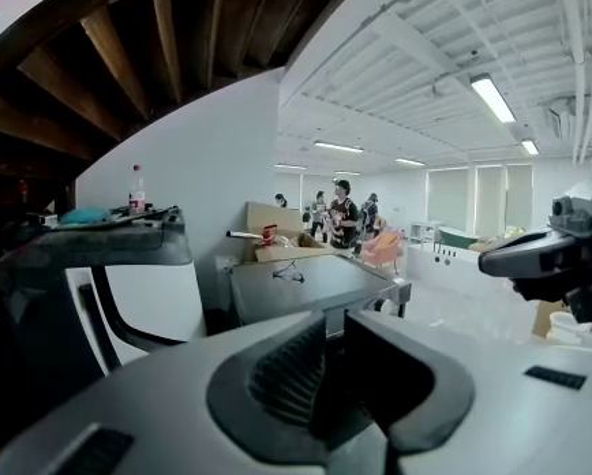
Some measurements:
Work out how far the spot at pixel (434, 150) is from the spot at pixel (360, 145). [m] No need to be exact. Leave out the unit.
2.06

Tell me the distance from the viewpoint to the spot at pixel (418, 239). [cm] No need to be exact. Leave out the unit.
566

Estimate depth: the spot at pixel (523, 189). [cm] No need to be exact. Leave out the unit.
334

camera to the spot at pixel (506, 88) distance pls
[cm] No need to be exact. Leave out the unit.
118

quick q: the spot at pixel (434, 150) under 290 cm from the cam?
no

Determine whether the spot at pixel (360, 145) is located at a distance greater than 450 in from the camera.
no

